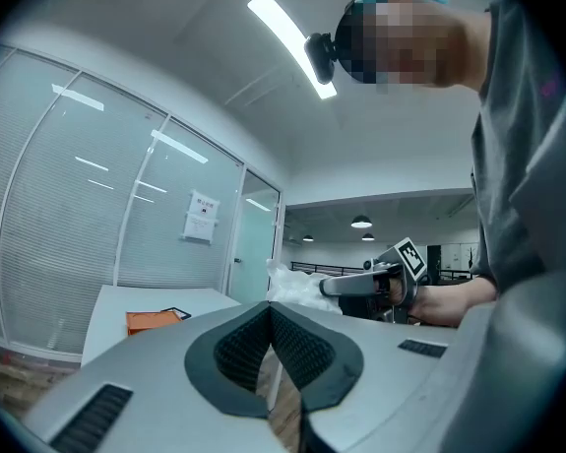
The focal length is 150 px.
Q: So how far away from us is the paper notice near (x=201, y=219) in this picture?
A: 4.6 feet
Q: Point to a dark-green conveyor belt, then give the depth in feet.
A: I'd need a view that shows the dark-green conveyor belt, and this one doesn't.
